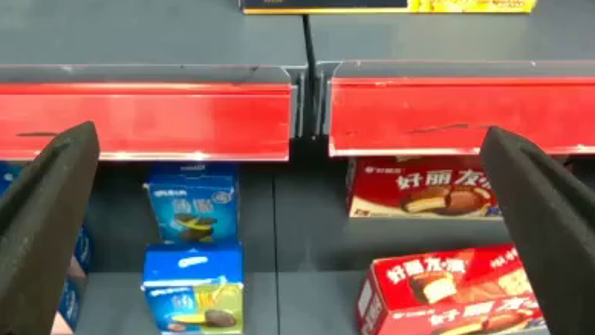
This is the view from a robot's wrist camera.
Q1. Answer this for the image: the spot at pixel 497,239 closer to the camera than the spot at pixel 294,124? True or false?
A1. False.

Q2. Depth reading at the spot at pixel 152,247? Answer in a sentence.
A2. Along the camera's viewing axis, the spot at pixel 152,247 is 49.9 centimeters out.

Q3. Is it the spot at pixel 352,315 or the spot at pixel 592,279 that's farther from the camera? Answer in a sentence.
A3. When the spot at pixel 352,315 and the spot at pixel 592,279 are compared by camera distance, the farther is the spot at pixel 352,315.

Q4. Along the viewing direction, how far away is the spot at pixel 580,16? Answer in a sentence.
A4. The distance between the lens and the spot at pixel 580,16 is 28.6 centimeters.

Q5. What's the z-distance of the spot at pixel 389,216 from the camera? Answer in a sentence.
A5. Measured from the camera, the spot at pixel 389,216 is 69.0 centimeters away.

